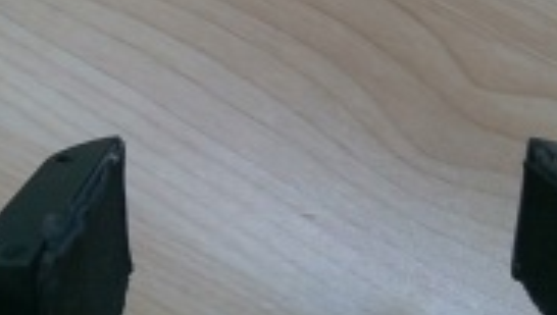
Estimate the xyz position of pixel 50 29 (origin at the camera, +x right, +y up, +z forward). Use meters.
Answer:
(-0.062, 0.035, 0.178)

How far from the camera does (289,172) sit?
0.162m

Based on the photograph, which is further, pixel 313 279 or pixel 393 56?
pixel 393 56

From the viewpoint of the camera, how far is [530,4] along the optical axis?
0.182 m

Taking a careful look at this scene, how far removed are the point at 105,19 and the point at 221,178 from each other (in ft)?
0.187

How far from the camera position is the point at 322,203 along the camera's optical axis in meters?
0.159

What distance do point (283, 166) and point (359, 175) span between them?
19 millimetres

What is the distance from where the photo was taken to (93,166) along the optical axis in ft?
0.293

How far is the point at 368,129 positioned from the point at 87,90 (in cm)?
7.3

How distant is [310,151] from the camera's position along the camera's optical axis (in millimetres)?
164

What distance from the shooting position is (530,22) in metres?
0.180

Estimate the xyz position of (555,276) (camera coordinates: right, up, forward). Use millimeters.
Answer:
(38, -16, 92)

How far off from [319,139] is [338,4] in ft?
0.134

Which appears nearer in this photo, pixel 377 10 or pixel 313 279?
pixel 313 279

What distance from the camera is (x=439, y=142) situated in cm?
16.6

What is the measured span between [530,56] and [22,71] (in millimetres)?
134

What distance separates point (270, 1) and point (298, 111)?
0.114 feet

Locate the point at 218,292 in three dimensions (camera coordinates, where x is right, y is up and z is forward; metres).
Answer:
(-0.014, -0.030, 0.151)

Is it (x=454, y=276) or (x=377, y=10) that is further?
(x=377, y=10)

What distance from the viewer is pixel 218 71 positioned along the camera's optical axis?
17.3 centimetres

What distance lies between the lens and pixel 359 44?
177mm
